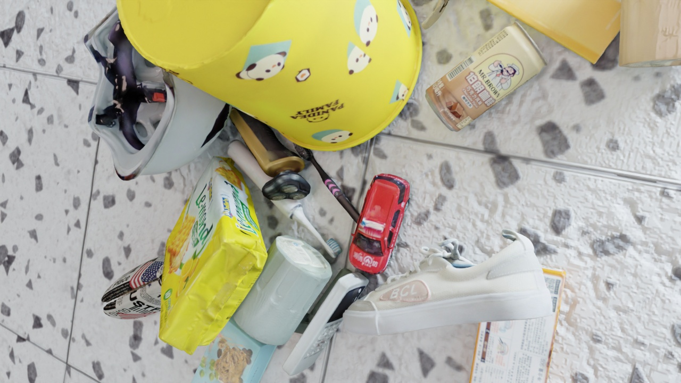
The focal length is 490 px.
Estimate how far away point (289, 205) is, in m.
0.637
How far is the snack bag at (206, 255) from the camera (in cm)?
61.7
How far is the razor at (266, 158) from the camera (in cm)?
64.3
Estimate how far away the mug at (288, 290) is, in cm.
59.3
